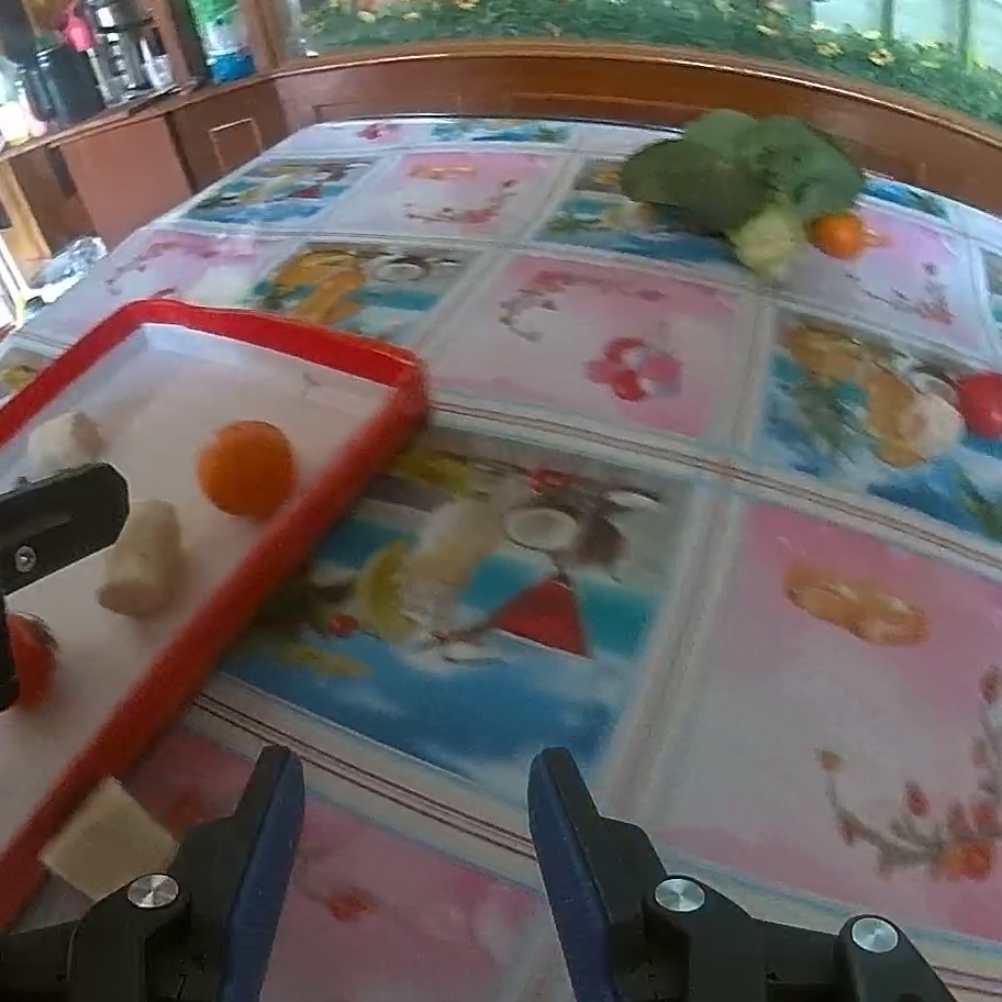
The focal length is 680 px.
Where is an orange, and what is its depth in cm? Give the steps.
Pixel: (245, 463)
Endpoints: (246, 421), (246, 516)
Size in pixels = 516 - 421 = 95 px
Physical size ≈ 3.4 cm
Distance = focal length × physical size / size in pixels = 680 × 3.4 / 95 = 24.3 cm
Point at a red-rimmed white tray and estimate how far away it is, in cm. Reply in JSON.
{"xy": [166, 374], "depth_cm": 31.4}
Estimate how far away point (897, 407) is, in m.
0.229
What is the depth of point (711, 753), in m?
0.166
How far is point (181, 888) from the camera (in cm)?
7.6
